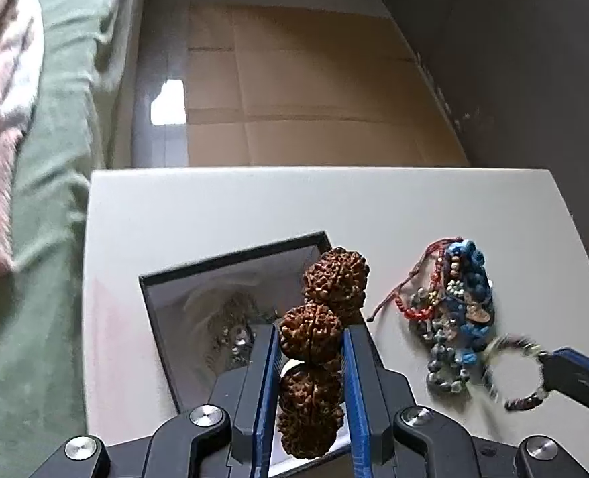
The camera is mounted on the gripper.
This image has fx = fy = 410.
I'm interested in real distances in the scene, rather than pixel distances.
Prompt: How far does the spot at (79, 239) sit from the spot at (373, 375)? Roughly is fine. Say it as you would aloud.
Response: Ten inches.

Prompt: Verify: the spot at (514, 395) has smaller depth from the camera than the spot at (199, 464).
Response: No.

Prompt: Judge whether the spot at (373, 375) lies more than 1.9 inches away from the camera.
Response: Yes.

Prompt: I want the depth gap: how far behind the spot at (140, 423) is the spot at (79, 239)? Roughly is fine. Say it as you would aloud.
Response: Three inches.

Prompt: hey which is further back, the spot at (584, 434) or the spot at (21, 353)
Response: The spot at (584, 434).

